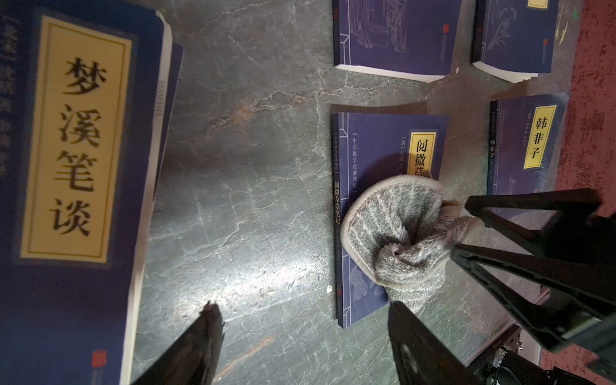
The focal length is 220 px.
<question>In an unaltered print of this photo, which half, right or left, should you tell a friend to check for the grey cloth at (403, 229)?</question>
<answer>Right.</answer>
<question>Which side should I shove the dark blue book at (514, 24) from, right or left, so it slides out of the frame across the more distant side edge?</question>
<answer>Right.</answer>
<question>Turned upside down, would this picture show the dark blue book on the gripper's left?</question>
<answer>Yes.</answer>
